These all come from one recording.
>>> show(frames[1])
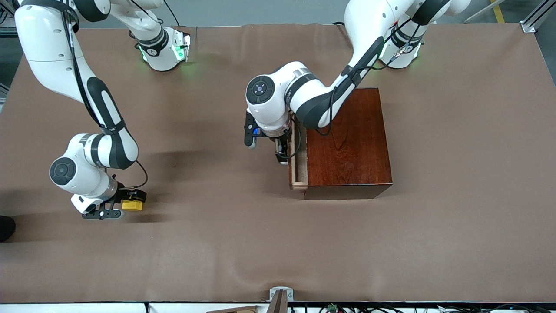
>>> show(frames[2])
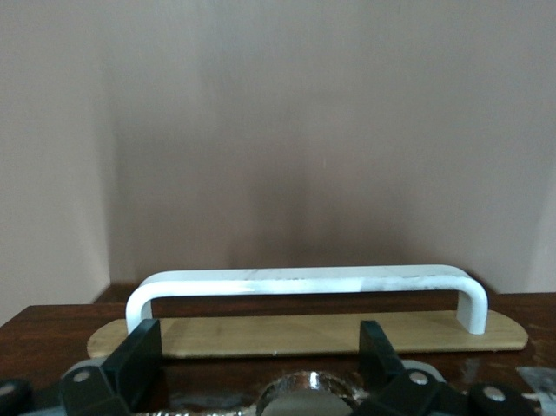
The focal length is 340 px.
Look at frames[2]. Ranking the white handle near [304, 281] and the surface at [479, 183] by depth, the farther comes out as the surface at [479, 183].
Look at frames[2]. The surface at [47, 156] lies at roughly 281 millimeters from the camera.
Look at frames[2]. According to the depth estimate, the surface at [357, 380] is 152 millimeters from the camera.
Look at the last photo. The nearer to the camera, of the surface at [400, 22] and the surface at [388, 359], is the surface at [388, 359].
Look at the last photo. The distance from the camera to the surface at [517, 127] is 278 millimeters.
